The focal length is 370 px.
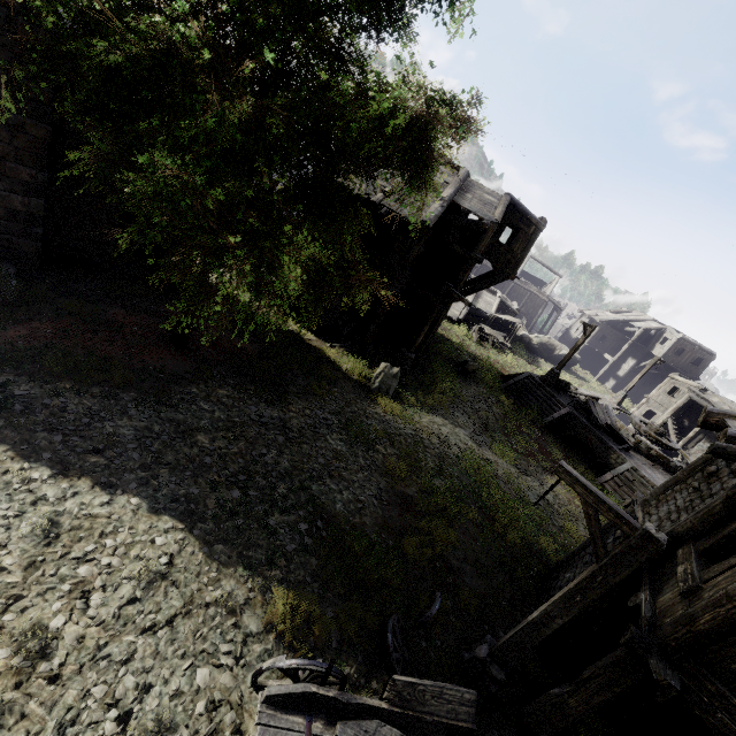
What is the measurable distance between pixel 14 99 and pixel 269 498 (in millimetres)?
11745

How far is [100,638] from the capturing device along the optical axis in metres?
4.71

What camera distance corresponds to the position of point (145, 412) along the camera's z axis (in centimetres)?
851

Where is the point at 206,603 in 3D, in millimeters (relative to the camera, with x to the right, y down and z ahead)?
(-2487, 3620, 5664)

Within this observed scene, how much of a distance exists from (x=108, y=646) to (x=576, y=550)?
10822 mm

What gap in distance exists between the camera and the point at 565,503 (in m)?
15.9

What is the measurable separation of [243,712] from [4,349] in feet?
28.7

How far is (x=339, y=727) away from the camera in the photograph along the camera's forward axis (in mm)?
4312

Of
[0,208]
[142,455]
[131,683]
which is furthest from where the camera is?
[0,208]

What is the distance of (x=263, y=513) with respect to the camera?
763 cm

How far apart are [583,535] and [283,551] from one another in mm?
12872

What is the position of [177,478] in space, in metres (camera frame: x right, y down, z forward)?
(-3.81, 2.22, 7.36)

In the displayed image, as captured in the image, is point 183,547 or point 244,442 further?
point 244,442

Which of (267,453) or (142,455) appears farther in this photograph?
(267,453)

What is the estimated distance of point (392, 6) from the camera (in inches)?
244

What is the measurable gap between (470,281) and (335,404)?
47.1 ft

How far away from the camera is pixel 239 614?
18.9 feet

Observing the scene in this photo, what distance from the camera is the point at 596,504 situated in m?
5.30

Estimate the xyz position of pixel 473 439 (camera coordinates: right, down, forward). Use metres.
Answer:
(4.69, 3.20, 16.39)

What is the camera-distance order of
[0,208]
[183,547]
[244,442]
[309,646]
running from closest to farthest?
[309,646], [183,547], [244,442], [0,208]

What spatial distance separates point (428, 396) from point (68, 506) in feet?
49.2

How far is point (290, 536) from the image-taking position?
24.3 ft

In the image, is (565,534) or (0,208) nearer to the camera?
(0,208)
